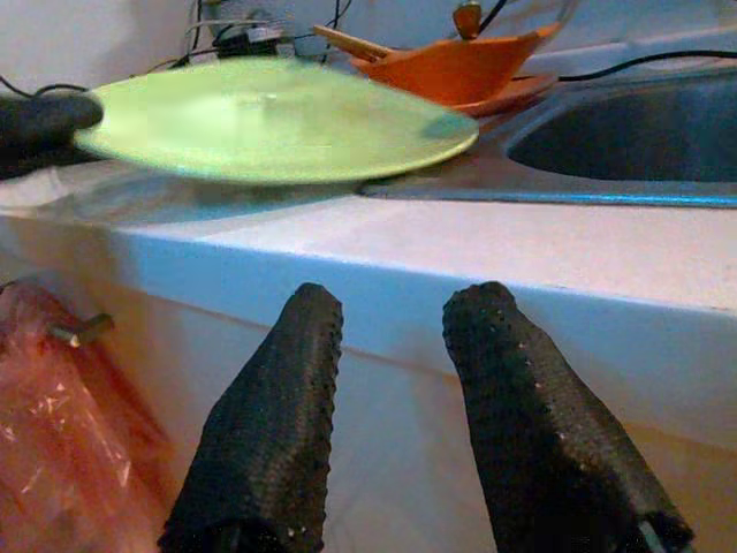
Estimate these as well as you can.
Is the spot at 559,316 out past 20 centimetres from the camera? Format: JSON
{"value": false}
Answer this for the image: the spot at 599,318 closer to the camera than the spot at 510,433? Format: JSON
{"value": false}
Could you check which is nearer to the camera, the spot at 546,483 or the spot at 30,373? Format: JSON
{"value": "spot at 546,483"}
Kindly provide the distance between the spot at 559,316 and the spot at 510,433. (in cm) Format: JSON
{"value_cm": 5.9}
